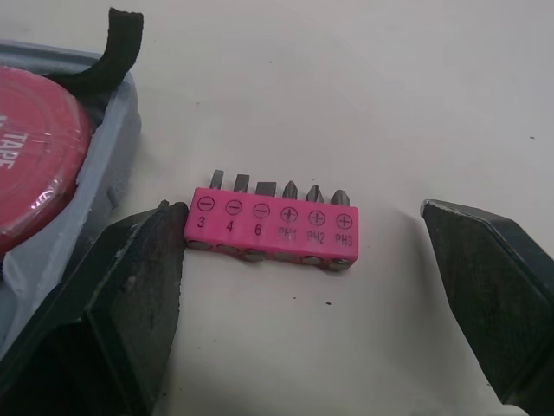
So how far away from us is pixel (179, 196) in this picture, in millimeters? Maybe 102 mm.
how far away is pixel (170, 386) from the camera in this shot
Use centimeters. The depth is 7.9 cm.
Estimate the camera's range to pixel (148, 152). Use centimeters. 10.9 cm.
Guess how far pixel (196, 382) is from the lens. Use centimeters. It's roughly 8.0 cm from the lens.
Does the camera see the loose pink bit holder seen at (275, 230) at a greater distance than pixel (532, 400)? yes
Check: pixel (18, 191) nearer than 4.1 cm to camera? no
